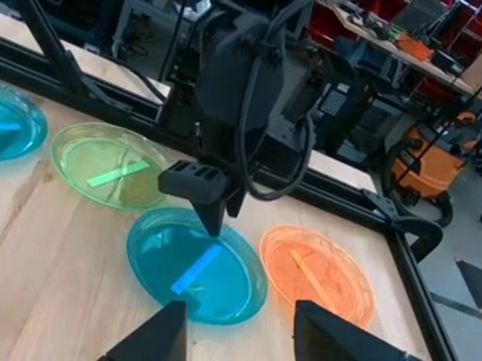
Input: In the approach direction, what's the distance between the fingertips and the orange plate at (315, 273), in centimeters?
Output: 39
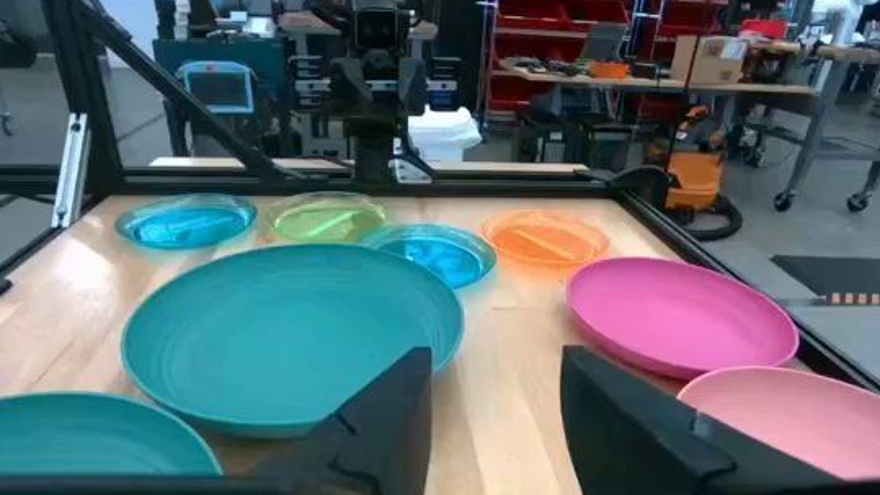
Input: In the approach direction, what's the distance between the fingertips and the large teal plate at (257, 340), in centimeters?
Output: 29
